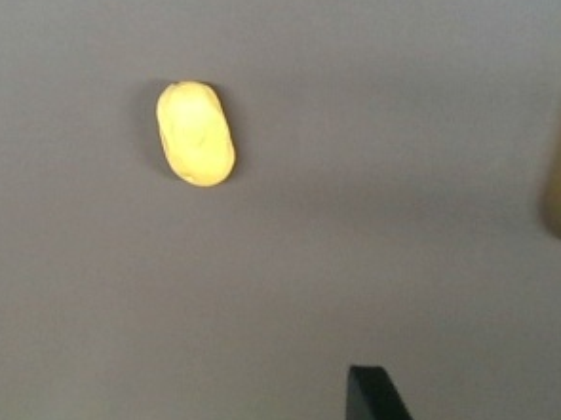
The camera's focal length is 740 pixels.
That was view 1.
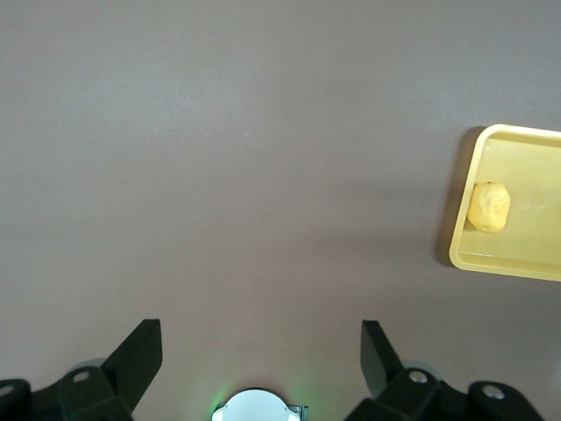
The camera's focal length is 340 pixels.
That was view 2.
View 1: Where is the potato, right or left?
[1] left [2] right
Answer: [1]
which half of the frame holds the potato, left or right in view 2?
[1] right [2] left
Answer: [1]
